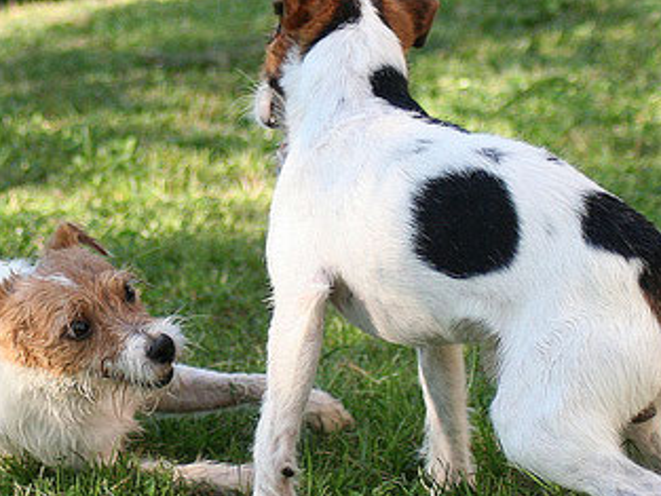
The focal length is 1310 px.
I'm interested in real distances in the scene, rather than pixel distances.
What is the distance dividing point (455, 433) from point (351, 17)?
1.20 m

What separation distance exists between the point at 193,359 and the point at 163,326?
991 millimetres

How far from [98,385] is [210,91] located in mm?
4271

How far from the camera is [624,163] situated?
6.16 meters

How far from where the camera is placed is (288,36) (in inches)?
145

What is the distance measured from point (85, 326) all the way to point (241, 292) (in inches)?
63.6

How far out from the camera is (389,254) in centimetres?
322

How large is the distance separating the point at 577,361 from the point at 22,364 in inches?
61.9

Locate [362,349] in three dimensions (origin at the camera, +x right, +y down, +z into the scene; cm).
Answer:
(11, 36, 465)

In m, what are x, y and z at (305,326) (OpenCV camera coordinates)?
(-0.07, 0.20, 3.33)

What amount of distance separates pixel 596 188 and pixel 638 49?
4.80m

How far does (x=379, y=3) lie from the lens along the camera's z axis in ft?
12.2

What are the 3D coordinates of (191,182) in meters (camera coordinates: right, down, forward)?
(-0.68, -0.32, 6.31)

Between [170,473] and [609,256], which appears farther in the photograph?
[170,473]

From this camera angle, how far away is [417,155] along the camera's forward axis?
3.30 meters

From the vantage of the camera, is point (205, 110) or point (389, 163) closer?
point (389, 163)

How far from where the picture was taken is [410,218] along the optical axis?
320 centimetres

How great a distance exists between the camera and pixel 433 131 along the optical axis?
339 centimetres

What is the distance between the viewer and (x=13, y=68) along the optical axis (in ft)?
28.2

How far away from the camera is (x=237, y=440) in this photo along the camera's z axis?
414cm

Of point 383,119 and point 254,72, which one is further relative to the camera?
point 254,72

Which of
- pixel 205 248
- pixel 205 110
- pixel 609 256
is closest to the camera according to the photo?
pixel 609 256

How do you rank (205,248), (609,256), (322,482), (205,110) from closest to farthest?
(609,256), (322,482), (205,248), (205,110)
